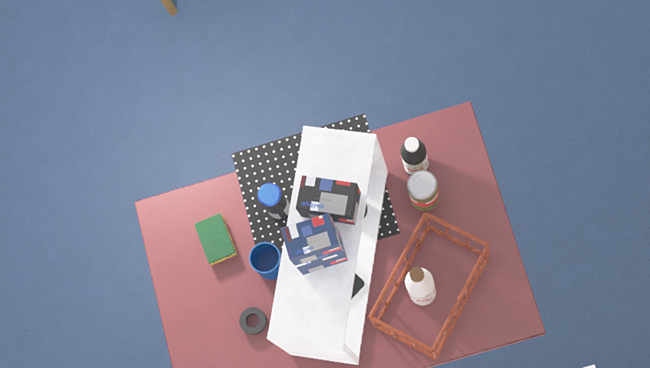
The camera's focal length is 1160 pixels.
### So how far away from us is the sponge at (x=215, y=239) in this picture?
The distance from the camera to the sponge at (x=215, y=239) comes out to 2.7 meters.

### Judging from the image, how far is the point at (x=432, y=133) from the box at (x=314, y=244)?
Measured point to point, the point at (x=432, y=133) and the box at (x=314, y=244) are 0.6 meters apart.

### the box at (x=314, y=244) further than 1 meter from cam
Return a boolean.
True

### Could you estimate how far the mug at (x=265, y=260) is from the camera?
The z-distance from the camera to the mug at (x=265, y=260) is 2.7 meters.

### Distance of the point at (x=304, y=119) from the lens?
Judging by eye, the point at (x=304, y=119) is 3.5 meters from the camera.

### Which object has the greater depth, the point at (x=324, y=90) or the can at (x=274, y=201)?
For the point at (x=324, y=90) versus the can at (x=274, y=201), the deeper object is the point at (x=324, y=90).

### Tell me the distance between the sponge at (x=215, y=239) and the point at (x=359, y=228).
The point at (x=359, y=228) lies at a distance from the sponge at (x=215, y=239) of about 0.5 meters.

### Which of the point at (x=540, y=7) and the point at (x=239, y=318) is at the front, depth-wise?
Measured from the camera, the closer of the point at (x=540, y=7) and the point at (x=239, y=318) is the point at (x=239, y=318).

